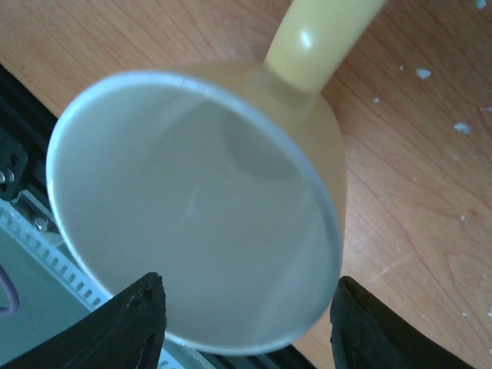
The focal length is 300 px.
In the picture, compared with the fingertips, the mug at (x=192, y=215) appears higher.
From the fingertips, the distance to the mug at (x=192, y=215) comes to 4 cm.
